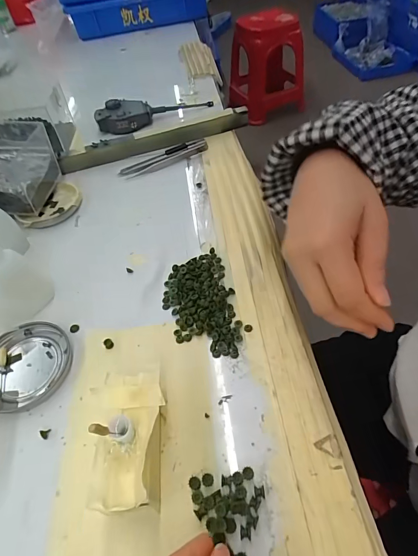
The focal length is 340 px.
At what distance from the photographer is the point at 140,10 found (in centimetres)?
84.8

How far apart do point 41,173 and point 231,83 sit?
6.521 feet

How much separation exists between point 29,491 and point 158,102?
47.04 inches

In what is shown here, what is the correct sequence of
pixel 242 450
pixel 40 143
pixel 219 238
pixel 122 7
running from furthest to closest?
pixel 122 7
pixel 40 143
pixel 219 238
pixel 242 450

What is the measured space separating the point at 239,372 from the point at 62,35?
103.9cm

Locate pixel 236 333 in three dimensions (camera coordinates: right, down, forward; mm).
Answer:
(23, 48, 292)

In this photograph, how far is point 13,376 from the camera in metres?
0.290

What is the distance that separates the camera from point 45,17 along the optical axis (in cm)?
86.7

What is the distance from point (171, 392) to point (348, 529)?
0.143 meters

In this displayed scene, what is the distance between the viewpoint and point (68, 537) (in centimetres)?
21.5

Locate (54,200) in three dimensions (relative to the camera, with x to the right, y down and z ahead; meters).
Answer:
(-0.206, -0.103, 0.453)

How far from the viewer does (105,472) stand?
0.206 m

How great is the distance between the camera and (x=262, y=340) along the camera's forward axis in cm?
28.7

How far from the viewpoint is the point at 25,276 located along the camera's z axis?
1.030ft

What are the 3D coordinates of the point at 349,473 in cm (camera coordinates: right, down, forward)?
(9.2, 12.8, 22.2)

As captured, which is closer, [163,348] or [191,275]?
[163,348]

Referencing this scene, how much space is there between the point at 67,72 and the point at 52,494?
1.114 meters

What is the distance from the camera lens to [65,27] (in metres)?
0.878

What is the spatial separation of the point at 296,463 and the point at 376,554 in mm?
62

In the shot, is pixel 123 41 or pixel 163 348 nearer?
pixel 163 348

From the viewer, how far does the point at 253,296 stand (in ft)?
1.020

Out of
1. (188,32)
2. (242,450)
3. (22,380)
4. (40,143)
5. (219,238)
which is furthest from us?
(188,32)
